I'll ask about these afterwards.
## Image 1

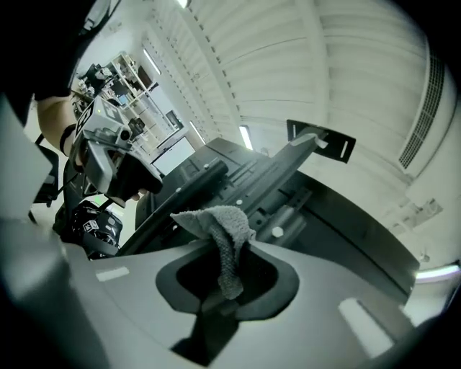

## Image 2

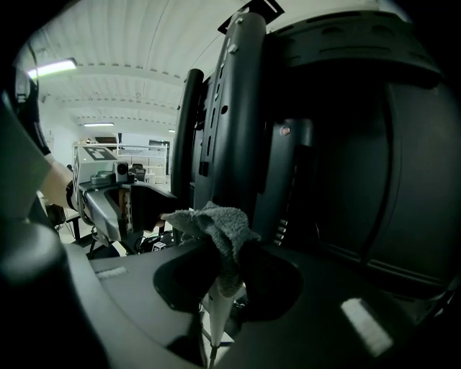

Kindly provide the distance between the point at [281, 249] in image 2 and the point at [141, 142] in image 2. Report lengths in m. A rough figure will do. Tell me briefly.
About 5.3 m, straight-line.
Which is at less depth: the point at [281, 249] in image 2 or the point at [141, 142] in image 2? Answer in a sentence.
The point at [281, 249] in image 2 sits closer.
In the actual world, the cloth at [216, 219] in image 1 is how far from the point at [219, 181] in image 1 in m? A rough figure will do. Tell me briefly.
About 0.2 m apart.
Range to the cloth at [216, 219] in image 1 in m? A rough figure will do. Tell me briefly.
About 0.1 m.
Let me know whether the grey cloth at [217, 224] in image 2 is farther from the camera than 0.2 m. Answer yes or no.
no
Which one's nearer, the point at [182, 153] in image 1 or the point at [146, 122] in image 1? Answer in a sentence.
Pretty sure it's the point at [182, 153] in image 1.
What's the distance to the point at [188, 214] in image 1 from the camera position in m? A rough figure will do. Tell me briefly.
0.1 m or so.
